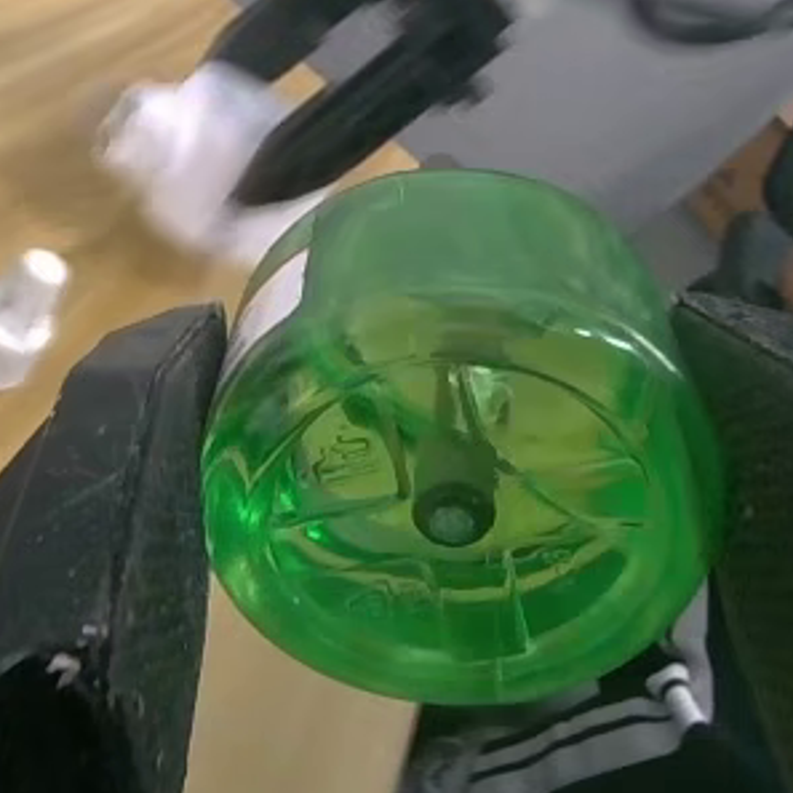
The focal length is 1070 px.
Input: Estimate depth: the bottle. A rough figure will do. Don't use digits.
Output: Nine centimetres
Input: Edge to edge, how wide is the bottle? A rough figure will do. Don't use digits.
Output: Four centimetres
